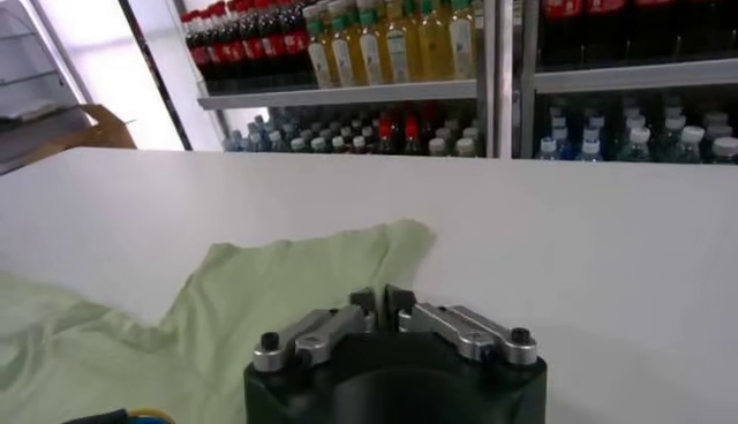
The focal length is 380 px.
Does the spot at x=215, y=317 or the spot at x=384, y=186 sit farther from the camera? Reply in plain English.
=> The spot at x=384, y=186 lies farther out.
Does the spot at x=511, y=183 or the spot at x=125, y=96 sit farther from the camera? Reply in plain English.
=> The spot at x=125, y=96 lies farther out.
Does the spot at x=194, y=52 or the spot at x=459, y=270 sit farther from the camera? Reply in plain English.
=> The spot at x=194, y=52 lies farther out.
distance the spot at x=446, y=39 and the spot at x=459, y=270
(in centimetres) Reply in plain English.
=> About 71.6 cm.
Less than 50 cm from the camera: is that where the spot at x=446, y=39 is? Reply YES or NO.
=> NO.
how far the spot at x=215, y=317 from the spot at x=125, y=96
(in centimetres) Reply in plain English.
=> Around 274.1 cm, point to point.
